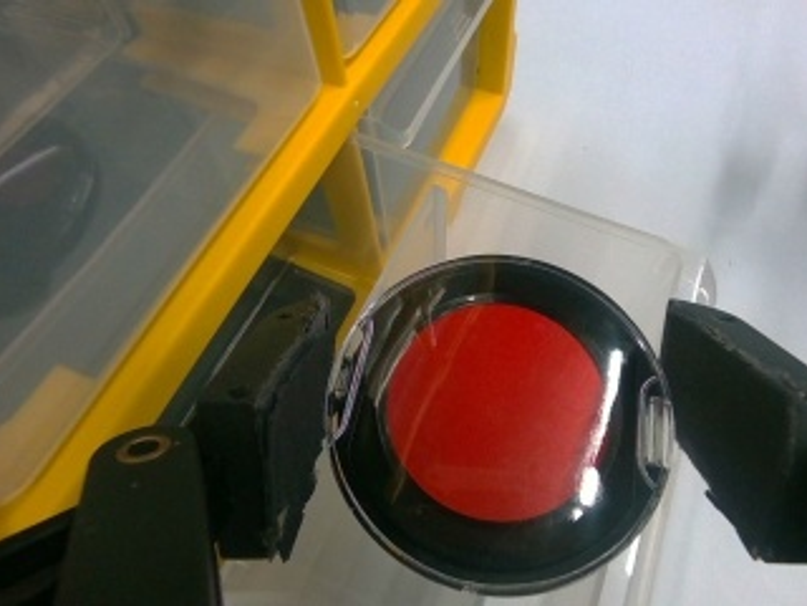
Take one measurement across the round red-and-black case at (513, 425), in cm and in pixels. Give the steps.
True span: about 4.9 cm
Edges: (329, 425), (649, 425)
Span in pixels = 649 - 329 = 320 px
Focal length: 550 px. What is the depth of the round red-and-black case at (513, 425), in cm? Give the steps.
Distance = focal length * true span / span in pixels = 550 * 4.9 / 320 = 8.4 cm
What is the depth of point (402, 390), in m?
0.085
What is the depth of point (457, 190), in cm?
15.7
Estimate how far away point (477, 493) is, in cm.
7.8
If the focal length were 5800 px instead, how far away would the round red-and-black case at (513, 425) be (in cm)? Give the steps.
Distance = focal length * true span / span in pixels = 5800 * 4.9 / 320 = 88.8 cm
